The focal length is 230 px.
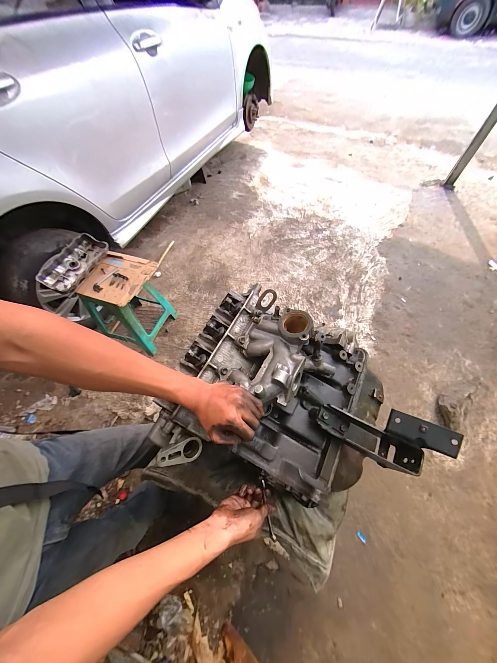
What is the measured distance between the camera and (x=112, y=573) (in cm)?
30.6

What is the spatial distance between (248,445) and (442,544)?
1074 millimetres

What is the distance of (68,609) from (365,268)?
1896 millimetres

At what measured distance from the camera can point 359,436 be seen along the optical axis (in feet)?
1.74

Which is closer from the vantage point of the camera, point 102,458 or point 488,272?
point 102,458

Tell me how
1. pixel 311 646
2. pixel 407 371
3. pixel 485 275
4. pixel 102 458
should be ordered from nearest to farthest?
pixel 102 458
pixel 311 646
pixel 407 371
pixel 485 275

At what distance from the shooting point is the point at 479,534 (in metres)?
0.91

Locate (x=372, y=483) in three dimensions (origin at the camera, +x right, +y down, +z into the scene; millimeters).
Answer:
(517, 633, 969)

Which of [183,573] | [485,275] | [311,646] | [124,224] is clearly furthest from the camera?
[485,275]

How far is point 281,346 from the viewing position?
1.442 feet

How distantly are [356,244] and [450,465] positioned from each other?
1.48m

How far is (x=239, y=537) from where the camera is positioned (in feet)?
1.25

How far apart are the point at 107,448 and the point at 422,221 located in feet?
7.75

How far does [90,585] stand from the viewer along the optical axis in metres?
0.29

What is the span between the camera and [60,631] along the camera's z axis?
24.5 cm

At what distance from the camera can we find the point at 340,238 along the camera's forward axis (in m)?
1.82

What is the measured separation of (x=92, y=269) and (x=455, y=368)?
1911mm

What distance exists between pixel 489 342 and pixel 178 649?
6.377ft

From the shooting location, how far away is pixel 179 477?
584 millimetres

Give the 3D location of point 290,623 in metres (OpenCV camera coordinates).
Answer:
(0.144, 1.006, 0.801)

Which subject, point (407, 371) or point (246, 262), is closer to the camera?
point (407, 371)

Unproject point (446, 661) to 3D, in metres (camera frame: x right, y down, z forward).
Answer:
(0.641, 1.070, 0.751)

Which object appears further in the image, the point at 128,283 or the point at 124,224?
the point at 124,224
